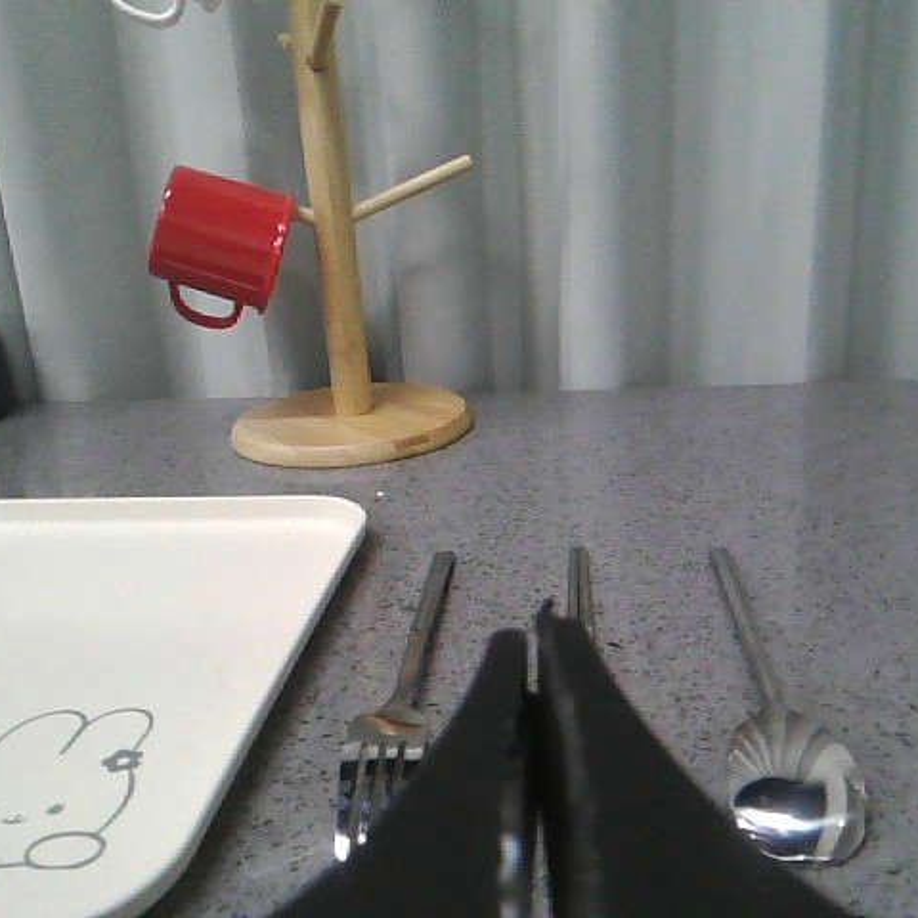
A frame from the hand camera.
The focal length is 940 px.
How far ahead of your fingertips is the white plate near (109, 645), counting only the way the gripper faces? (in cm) ~20.6 cm.
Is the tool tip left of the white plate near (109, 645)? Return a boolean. False
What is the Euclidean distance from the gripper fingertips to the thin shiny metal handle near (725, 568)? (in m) ~0.291 m.
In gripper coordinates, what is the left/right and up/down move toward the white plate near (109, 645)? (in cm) Left by 15.9 cm, down by 12.7 cm.
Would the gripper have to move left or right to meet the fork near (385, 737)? Left.
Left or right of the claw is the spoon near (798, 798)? Right.
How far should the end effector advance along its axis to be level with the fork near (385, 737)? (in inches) ~4.8 in.
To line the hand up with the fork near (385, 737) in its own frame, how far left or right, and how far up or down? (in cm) Left by 4.2 cm, down by 10.1 cm.
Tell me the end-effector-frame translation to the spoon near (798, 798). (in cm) Right by 7.0 cm, down by 10.7 cm, forward by 10.5 cm.
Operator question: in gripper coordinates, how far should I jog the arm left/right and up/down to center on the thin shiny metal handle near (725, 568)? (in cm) Right by 8.0 cm, down by 11.9 cm.
